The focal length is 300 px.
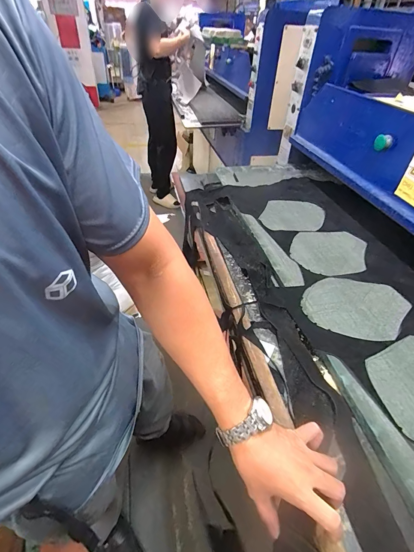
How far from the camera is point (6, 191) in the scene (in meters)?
0.183

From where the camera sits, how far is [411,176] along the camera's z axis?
0.725 metres

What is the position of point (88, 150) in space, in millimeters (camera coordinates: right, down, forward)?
(-98, -104, 246)

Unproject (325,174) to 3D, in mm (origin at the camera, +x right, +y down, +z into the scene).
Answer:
(443, -379, 1113)

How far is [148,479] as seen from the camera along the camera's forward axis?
1.151 metres

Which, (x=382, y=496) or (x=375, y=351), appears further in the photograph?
(x=375, y=351)

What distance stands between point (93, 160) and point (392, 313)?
64.9 cm

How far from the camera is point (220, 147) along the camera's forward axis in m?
2.482

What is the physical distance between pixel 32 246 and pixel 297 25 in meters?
1.720

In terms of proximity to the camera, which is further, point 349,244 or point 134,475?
point 134,475

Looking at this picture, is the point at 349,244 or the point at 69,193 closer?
the point at 69,193

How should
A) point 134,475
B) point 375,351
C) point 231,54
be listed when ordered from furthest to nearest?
point 231,54
point 134,475
point 375,351

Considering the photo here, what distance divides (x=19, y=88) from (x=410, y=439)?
0.607m

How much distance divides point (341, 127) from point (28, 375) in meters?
1.047

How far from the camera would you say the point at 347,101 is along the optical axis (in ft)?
2.991

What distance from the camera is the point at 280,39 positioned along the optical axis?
5.055 feet

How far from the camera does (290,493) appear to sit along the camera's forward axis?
13.66 inches

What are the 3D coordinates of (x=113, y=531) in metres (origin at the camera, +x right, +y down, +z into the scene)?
(-0.309, 0.848, 0.987)

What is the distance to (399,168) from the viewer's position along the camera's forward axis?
780 mm

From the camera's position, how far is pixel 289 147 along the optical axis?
1.281 meters

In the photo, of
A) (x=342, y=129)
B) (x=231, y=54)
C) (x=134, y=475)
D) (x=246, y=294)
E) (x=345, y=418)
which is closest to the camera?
(x=345, y=418)

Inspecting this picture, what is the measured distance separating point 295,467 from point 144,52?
2759mm

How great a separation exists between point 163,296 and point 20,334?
15.8 centimetres
